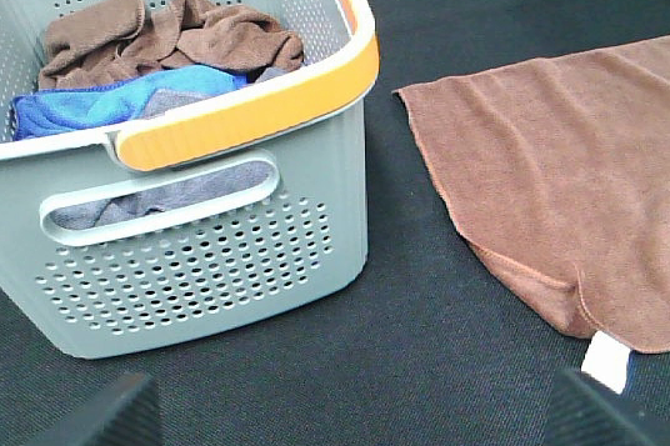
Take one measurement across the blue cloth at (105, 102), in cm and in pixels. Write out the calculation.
Physical size ≈ 18.5 cm
Endpoints: (14, 118), (244, 80)
Size in the image = √((244 - 14)² + (118 - 80)²) = 233 px
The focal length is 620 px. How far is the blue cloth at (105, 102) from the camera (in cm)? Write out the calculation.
Depth = focal length · physical size / size in the image = 620 · 18.5 / 233 = 49.2 cm
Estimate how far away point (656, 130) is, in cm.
54.1
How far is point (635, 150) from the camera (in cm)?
52.8
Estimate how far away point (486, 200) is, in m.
0.50
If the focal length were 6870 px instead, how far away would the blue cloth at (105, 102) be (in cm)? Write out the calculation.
Depth = focal length · physical size / size in the image = 6870 · 18.5 / 233 = 545.5 cm
